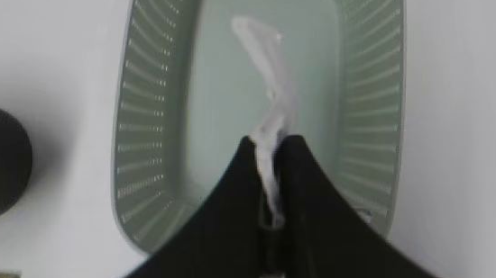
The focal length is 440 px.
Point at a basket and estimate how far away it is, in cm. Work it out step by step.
Pixel: (133, 85)
Edges: (120, 67), (403, 67)
Apparent size = 403 − 120 = 283 px
Physical size ≈ 16.4 cm
Distance = focal length × physical size / apparent size = 440 × 16.4 / 283 = 25.5 cm
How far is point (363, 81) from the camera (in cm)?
30.8
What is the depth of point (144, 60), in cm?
26.4
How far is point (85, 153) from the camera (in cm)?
30.0
